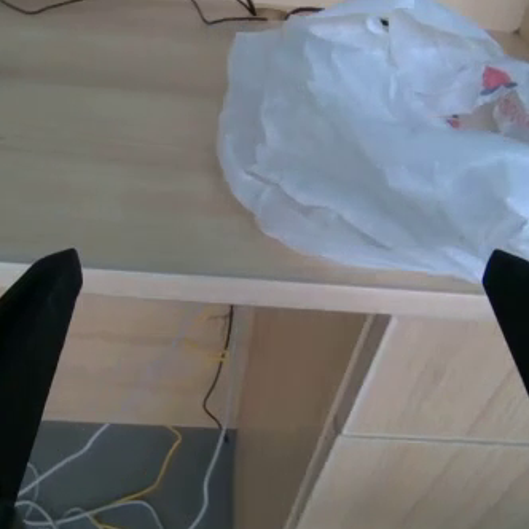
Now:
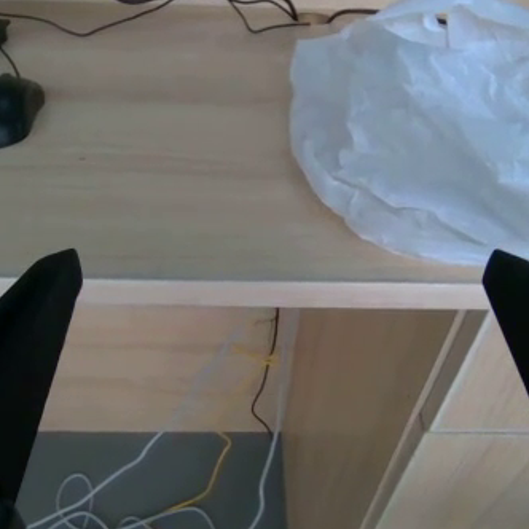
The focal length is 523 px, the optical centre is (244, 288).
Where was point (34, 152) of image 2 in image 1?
out of view
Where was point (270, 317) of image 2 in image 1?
[223, 314]
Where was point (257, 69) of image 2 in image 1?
[202, 60]
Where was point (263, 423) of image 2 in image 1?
[214, 418]
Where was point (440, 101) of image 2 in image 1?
[341, 100]
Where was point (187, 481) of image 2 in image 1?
[134, 474]
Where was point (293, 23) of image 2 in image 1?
[250, 17]
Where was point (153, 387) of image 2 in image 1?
[104, 378]
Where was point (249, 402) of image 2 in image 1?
[201, 397]
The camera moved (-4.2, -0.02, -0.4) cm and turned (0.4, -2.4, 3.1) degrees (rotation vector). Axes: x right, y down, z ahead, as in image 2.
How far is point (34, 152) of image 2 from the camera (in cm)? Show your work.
Same point in image 1: out of view, so can't triangulate
Depth by eye ≈ 35.8 cm
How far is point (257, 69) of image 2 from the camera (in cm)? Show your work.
Same point in image 1: (202, 60)
Lens distortion: small
Corrected for the turn = (202, 60) rotated by (-0.4, 2.4, -3.1) degrees = (212, 67)
Parallax in x = 212 − 257 = -45 px
Pixels from centre = 212 − 244 = -32 px
Depth = (focal length × move right − pixels from centre × move ahead) ÷ parallax = (523 × (-4.2) − (-32) × (-0.4)) ÷ (-45) = (-2196.6 − 12.8) ÷ (-45) = -2209.4 ÷ (-45) = 49.1 cm
